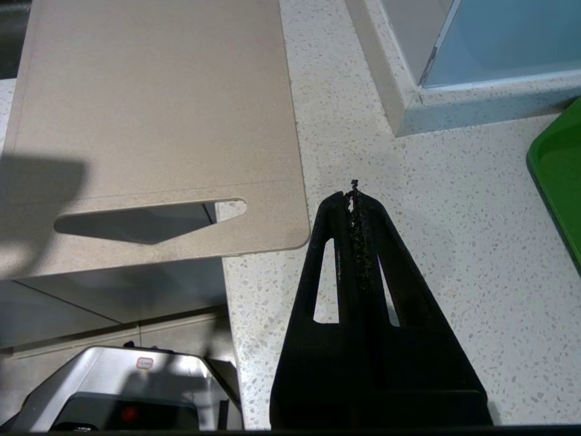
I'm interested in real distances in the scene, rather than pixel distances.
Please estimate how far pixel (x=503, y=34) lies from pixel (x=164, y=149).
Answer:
28.0 cm
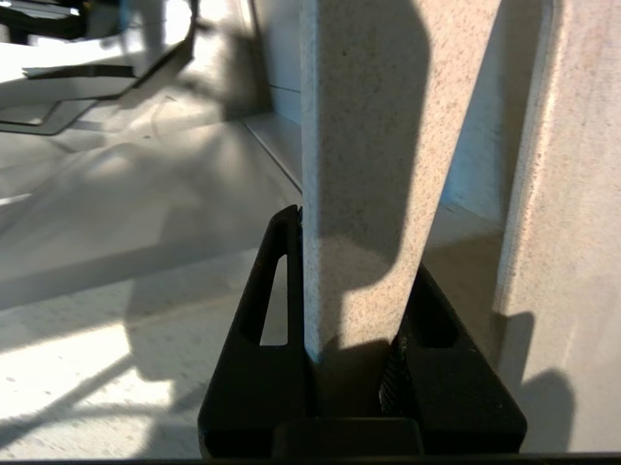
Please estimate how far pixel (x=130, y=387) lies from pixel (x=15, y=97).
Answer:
66.8 cm
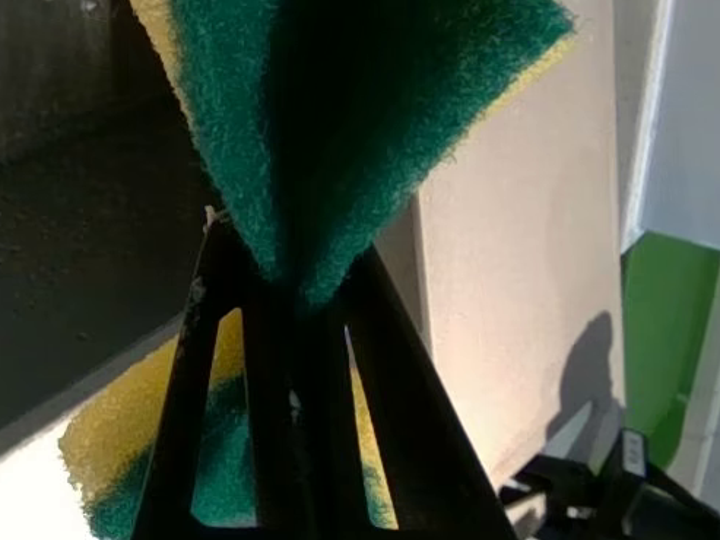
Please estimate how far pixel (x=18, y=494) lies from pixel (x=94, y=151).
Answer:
24.9 cm
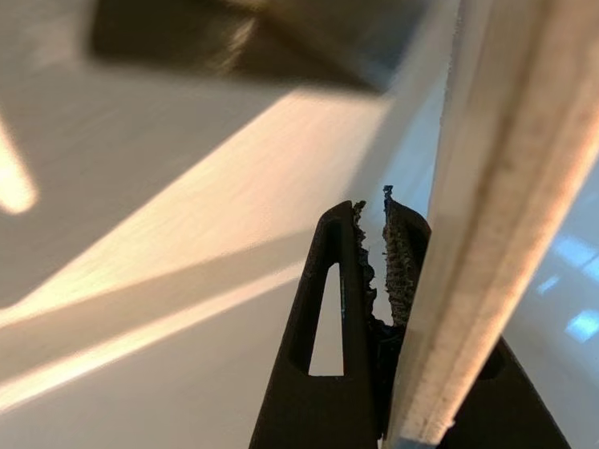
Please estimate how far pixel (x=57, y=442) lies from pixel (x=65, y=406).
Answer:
2.4 cm
